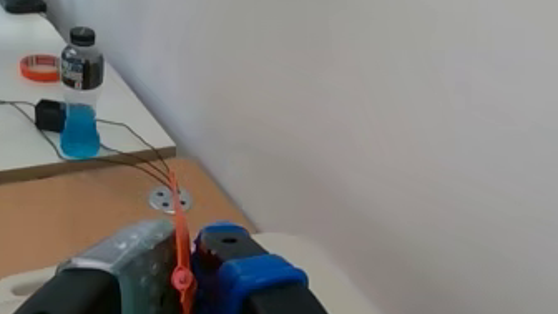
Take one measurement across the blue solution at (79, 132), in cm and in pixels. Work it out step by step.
Real size ≈ 9.2 cm
Edge pixels: (79, 105), (79, 158)
Size in pixels = 158 - 105 = 53 px
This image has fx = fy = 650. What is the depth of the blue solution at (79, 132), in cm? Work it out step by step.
Depth = focal length * real size / size in pixels = 650 * 9.2 / 53 = 112.8 cm
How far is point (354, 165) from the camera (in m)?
0.848
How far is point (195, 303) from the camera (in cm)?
12.6
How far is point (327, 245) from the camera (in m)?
0.930
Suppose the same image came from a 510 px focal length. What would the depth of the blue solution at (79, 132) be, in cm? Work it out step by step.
Depth = focal length * real size / size in pixels = 510 * 9.2 / 53 = 88.5 cm
